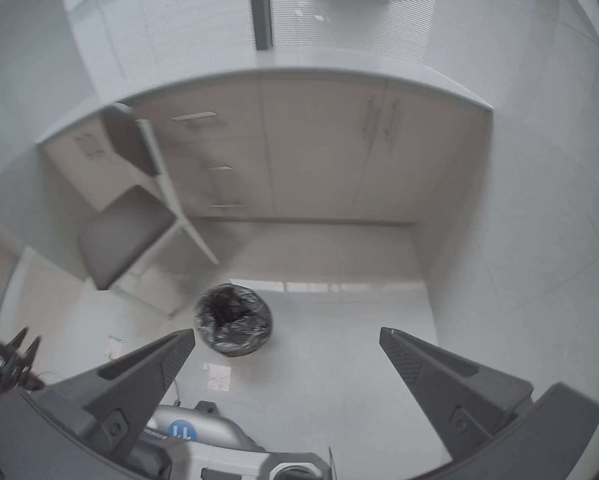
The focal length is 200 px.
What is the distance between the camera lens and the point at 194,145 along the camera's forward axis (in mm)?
629

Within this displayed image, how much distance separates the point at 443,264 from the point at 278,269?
79.6cm

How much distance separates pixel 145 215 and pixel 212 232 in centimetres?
50.6

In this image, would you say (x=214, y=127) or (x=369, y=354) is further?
(x=369, y=354)

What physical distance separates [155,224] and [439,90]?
3.344 feet

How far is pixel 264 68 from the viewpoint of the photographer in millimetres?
422

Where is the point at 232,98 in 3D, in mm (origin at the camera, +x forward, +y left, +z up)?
(493, 198, 432)

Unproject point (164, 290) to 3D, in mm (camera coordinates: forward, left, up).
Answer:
(872, 699, -269)

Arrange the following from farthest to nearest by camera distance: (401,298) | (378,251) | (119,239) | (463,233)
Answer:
(378,251), (401,298), (463,233), (119,239)

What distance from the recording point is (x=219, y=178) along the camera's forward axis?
773 mm

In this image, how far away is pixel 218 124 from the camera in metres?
0.567

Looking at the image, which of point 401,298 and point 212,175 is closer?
point 212,175

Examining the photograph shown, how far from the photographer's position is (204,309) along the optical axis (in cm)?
61.4

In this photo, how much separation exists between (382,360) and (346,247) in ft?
1.911

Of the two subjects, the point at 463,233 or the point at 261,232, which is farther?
the point at 261,232

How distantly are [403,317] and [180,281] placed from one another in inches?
44.55

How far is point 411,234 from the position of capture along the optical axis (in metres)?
1.101

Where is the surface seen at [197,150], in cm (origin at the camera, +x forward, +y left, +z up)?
(64.9, 38.6, 34.2)

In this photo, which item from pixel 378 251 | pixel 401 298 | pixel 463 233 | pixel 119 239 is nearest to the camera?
pixel 119 239

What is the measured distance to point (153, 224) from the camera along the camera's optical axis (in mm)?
555

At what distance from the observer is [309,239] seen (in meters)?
1.071

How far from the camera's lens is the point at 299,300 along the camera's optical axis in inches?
35.17

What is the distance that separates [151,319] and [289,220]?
92.2cm
